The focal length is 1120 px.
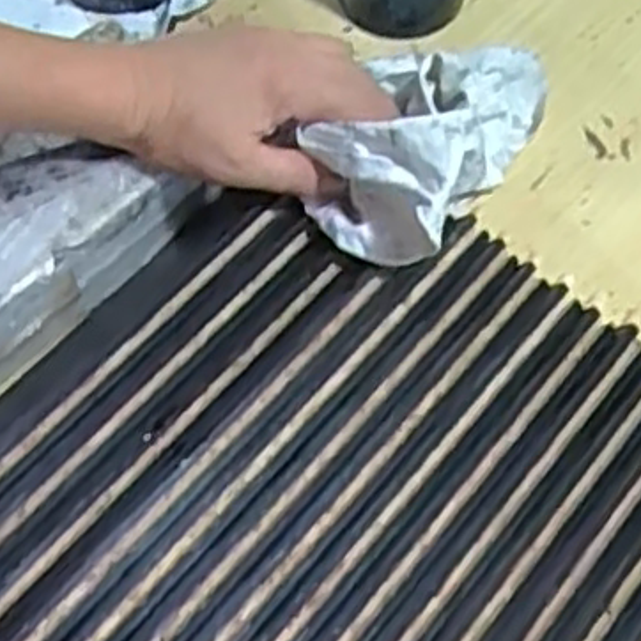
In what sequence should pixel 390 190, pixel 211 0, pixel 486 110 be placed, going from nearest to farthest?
1. pixel 390 190
2. pixel 486 110
3. pixel 211 0

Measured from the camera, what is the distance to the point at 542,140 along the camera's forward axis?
0.640m

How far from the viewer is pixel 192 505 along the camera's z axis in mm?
465

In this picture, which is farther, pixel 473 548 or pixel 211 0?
pixel 211 0

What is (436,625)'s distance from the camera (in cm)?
44.6

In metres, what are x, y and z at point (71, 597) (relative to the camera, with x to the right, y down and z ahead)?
(-0.098, 0.109, 0.440)

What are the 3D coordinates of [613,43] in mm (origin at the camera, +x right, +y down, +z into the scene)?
(175, -167, 685)

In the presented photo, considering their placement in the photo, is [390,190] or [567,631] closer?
[567,631]

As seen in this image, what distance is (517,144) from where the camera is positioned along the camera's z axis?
628 millimetres

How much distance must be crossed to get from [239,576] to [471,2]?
400 mm

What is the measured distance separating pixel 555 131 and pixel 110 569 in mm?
359

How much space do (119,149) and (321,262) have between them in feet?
0.360

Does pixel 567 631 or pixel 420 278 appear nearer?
pixel 567 631

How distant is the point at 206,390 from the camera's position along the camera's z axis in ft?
1.631

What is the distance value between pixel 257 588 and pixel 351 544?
4.2 cm

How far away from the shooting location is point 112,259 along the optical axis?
1.756ft

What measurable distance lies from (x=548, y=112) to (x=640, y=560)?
0.926ft

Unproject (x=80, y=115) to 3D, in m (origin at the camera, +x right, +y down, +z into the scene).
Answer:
(-0.107, -0.091, 0.489)

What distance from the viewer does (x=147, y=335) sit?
509mm

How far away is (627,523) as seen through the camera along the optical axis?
475mm

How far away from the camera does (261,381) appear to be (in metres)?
0.502

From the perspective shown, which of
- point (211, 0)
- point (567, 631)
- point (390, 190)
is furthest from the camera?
point (211, 0)

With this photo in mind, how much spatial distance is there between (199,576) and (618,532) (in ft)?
0.562
